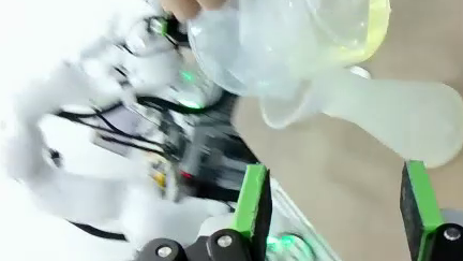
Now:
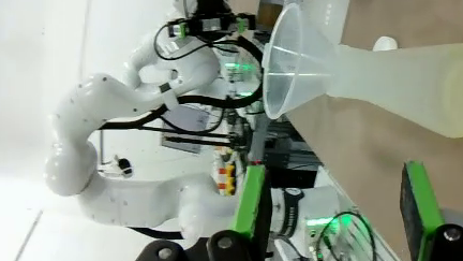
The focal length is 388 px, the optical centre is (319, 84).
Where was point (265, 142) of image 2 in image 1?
[200, 155]
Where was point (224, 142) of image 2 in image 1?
[156, 149]
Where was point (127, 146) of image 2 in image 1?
[59, 139]
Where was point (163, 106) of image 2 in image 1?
[120, 103]
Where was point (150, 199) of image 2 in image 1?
[96, 195]
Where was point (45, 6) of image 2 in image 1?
out of view
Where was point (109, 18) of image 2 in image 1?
[58, 6]
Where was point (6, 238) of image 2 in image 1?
out of view
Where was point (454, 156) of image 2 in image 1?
hidden
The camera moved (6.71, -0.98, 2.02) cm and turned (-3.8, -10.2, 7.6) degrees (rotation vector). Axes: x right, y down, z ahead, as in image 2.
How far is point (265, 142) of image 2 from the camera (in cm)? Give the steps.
In image 1: (200, 155)
Lens distortion: too large to triangulate
Depth by eye ~ 209.5 cm
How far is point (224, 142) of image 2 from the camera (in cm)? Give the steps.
In image 1: (156, 149)
Lens distortion: too large to triangulate
Depth by eye ~ 240.9 cm
